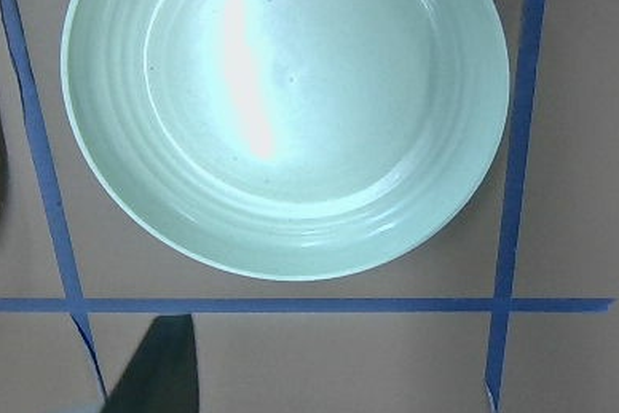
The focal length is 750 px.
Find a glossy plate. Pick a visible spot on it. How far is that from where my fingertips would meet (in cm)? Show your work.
Where the fingertips would meet: at (418, 327), depth ≈ 15.9 cm
Glossy plate: at (286, 61), depth ≈ 34.0 cm
Forward = object depth - fingertip depth = 34.0 - 15.9 = 18.1 cm
Right of the fingertips ≈ -4.7 cm
Down from the fingertips ≈ -7.8 cm
Total distance = √(forward² + right² + down²) = √(18.1² + (-4.7)² + (-7.8)²) = 20.3 cm
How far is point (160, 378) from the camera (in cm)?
11.9
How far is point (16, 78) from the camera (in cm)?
35.1
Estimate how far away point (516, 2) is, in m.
0.33
